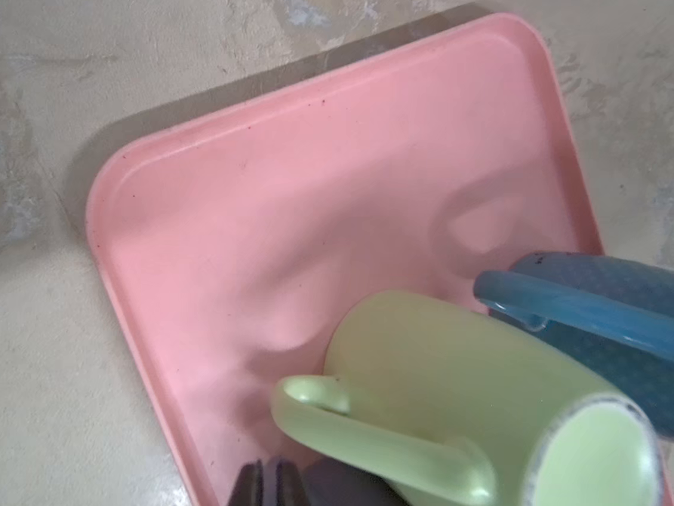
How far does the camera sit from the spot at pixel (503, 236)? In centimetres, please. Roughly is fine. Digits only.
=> 26
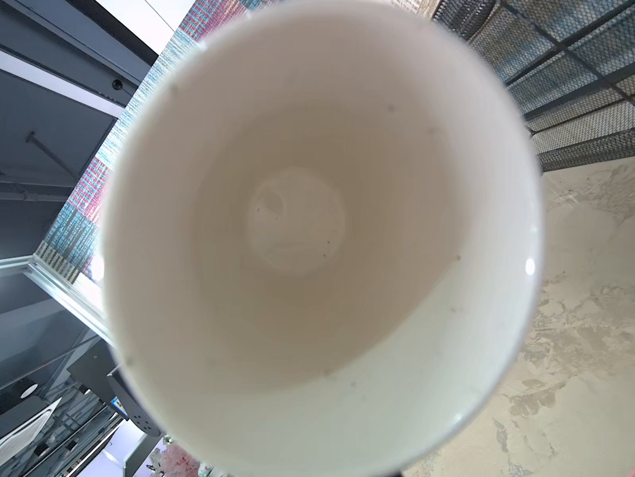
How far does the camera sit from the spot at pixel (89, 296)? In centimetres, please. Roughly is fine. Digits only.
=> 78
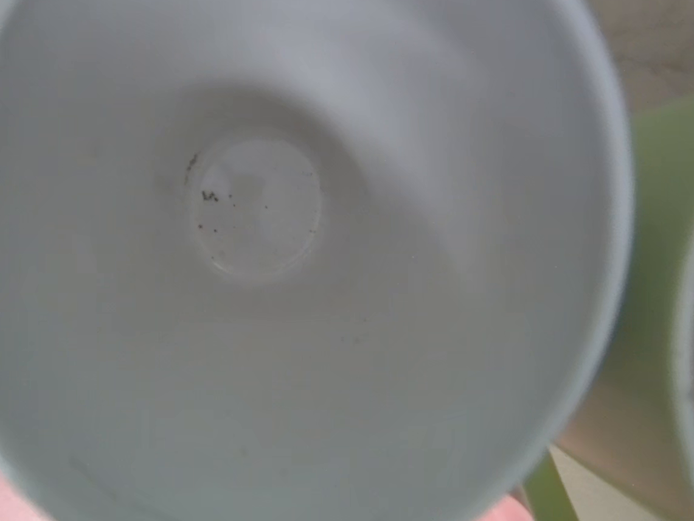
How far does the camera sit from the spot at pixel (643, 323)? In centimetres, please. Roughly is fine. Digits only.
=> 7
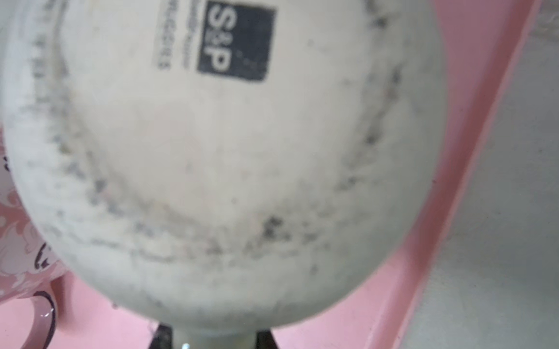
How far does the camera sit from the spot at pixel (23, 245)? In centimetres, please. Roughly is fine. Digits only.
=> 13
